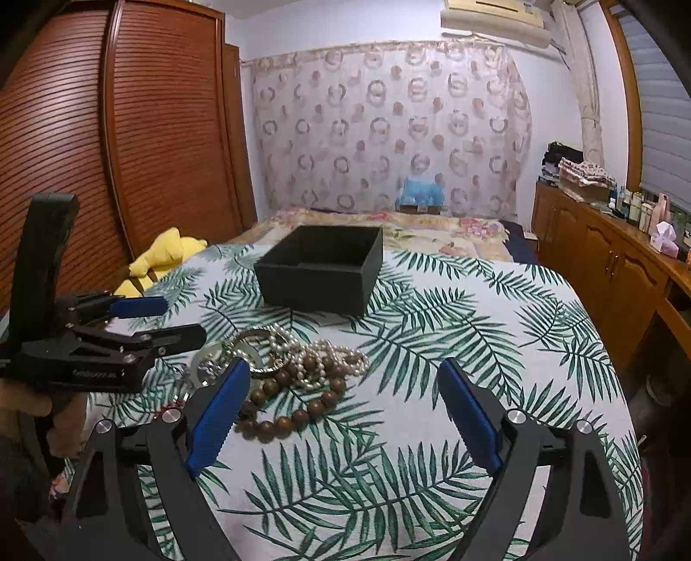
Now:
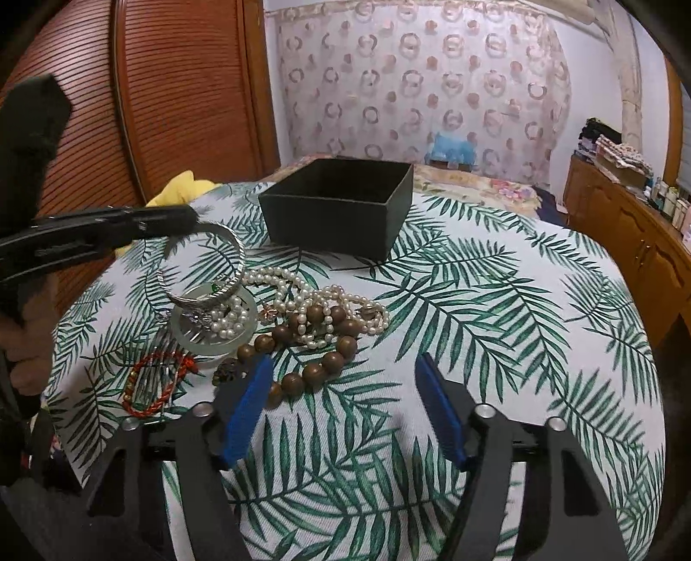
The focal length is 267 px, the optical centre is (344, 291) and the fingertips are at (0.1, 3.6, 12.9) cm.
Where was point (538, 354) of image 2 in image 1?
[495, 376]
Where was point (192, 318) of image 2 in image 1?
[208, 371]
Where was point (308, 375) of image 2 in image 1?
[311, 410]
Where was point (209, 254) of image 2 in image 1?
[211, 315]
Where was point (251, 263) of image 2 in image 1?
[250, 322]
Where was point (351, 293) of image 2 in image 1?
[336, 345]
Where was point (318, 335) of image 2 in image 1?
[314, 379]
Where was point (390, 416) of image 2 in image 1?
[377, 434]
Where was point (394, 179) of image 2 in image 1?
[366, 244]
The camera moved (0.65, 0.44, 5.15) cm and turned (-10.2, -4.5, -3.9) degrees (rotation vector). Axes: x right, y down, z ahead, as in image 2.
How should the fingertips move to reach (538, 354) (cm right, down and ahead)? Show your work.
Same point in image 1: (495, 376)
Lens distortion: too large to triangulate
Depth ≈ 15.0 cm
Right of the camera ≈ 13.9 cm
Down from the camera ≈ 4.5 cm
From the fingertips = (right, down, depth) − fingertips = (13.9, 4.5, 15.0) − (0.1, 3.6, 12.9) = (13.8, 0.9, 2.1) cm
Is that point where the fingertips would close? no
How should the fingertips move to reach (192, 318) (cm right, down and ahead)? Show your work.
Same point in image 1: (208, 371)
Lens distortion: large, but it has little effect on this depth
With the camera's turn undone = (208, 371) rotated by (10.2, 4.5, 3.9) degrees = (234, 311)
Shift in x = 234 − 192 = 42 px
Pixels from centre = 234 − 344 = -110 px
Depth = (focal length × move right − pixels from centre × move ahead) / shift = (267 × 0.65 − (-110) × 5.15) / 42 = (173.55 − (-566.5)) / 42 = 740.05 / 42 = 17.6 cm
Right of the camera ≈ -11.4 cm
Down from the camera ≈ 2.1 cm
From the fingertips = (right, down, depth) − fingertips = (-11.4, 2.1, 17.6) − (0.1, 3.6, 12.9) = (-11.5, -1.5, 4.7) cm
Is that point where the fingertips would close? no
